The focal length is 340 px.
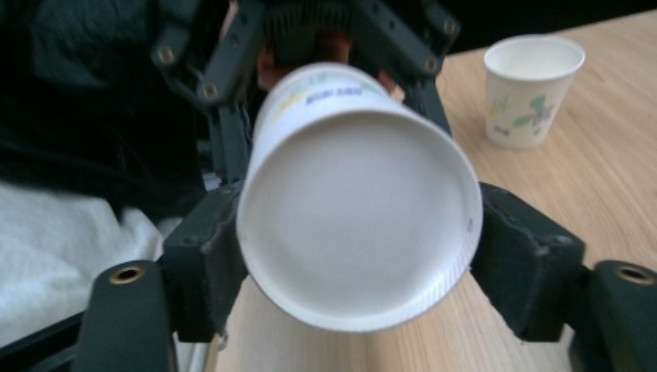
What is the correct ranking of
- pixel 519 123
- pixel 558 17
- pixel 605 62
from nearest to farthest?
1. pixel 519 123
2. pixel 605 62
3. pixel 558 17

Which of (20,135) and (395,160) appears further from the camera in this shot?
(20,135)

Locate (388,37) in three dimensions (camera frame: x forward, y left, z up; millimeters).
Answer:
(141, -26, 63)

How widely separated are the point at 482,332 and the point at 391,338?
58 millimetres

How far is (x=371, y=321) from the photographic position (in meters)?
0.082

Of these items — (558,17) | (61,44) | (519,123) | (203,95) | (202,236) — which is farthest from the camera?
(558,17)

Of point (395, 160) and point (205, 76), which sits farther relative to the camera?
point (205, 76)

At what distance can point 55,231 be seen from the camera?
24.5cm

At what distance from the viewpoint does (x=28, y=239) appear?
22.9cm

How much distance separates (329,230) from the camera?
75mm

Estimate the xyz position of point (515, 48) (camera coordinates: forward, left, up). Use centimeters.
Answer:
(30.2, -17.1, 12.5)

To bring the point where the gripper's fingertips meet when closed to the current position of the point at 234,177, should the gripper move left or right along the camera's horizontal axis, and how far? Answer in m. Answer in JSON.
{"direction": "left", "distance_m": 0.042}

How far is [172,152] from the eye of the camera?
1.122ft

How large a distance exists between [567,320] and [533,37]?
30.8 centimetres

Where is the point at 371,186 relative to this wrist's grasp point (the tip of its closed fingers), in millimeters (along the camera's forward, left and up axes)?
(-41, 0, 8)

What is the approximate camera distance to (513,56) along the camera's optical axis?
1.005 feet

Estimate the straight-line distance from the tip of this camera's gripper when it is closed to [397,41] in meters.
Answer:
0.078

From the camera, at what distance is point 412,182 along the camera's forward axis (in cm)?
7.2

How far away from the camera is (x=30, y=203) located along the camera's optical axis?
248 millimetres

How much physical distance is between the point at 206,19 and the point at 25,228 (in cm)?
20.7

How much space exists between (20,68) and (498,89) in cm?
37.3

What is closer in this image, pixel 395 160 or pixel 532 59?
pixel 395 160

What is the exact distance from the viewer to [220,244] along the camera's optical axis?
7.1cm

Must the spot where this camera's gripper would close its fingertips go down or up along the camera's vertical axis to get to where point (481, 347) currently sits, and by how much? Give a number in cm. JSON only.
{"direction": "down", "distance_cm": 9.2}

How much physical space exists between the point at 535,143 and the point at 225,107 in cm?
29.4

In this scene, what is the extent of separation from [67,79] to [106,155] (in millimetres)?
72

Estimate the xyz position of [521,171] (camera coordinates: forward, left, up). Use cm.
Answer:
(29.6, -17.3, 1.4)
